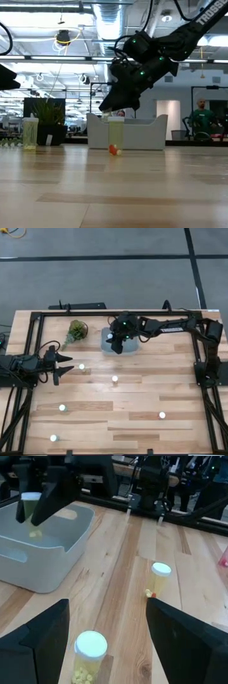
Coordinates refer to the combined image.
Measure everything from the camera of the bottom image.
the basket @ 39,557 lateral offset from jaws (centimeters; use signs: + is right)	-7.8
